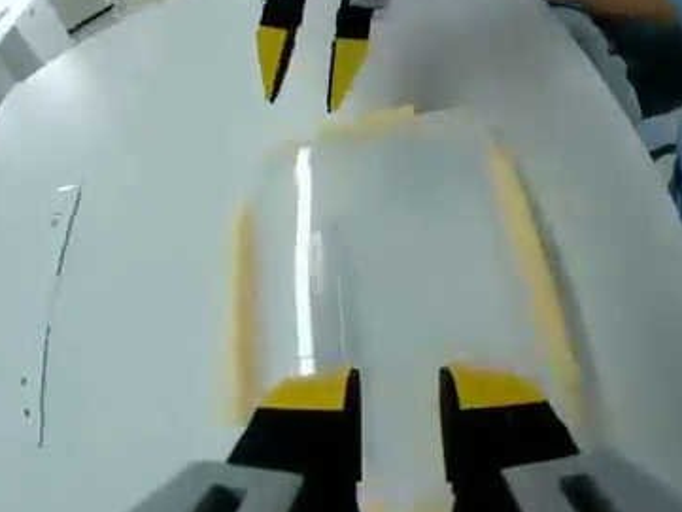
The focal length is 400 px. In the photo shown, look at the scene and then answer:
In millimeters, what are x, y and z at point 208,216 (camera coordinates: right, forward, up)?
(-113, 325, 30)

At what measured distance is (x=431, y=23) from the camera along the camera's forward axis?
35.6 centimetres

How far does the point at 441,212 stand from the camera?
267 mm

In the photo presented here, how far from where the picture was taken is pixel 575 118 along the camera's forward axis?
264mm

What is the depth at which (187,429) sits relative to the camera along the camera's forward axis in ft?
0.83

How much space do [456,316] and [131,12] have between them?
3.70 metres

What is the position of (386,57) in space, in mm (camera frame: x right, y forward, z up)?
(41, 349, 190)

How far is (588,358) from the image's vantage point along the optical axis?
0.654 ft

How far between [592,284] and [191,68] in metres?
0.49

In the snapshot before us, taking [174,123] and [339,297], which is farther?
[174,123]

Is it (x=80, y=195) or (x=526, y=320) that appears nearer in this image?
(x=526, y=320)

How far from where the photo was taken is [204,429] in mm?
251

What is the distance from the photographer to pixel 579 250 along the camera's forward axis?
0.742ft

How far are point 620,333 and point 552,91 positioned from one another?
207 millimetres

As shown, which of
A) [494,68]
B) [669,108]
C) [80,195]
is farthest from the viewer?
[669,108]

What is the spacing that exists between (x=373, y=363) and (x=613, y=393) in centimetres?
14.8

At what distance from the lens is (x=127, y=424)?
0.27 metres
